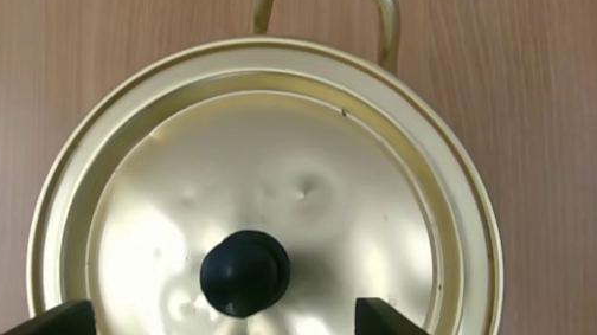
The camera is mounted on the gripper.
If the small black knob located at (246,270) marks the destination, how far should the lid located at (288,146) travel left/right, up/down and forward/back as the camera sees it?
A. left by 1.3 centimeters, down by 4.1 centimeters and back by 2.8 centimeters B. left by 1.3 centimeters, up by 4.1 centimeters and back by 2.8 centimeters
A
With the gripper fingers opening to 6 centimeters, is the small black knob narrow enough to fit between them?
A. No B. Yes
B
